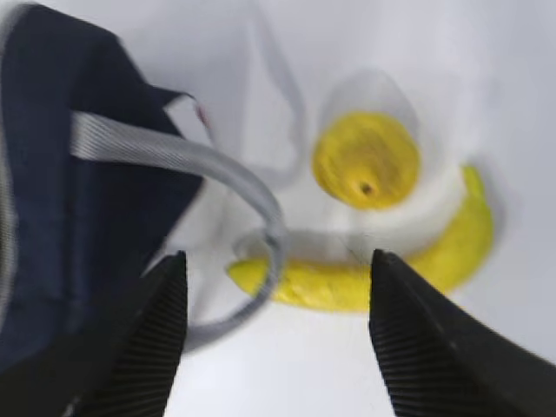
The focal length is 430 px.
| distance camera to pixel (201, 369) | 38.3 cm |
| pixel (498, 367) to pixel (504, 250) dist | 23.7 cm |
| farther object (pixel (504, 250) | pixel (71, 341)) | pixel (504, 250) |
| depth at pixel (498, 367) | 6.8 cm |
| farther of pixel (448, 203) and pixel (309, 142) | pixel (309, 142) |
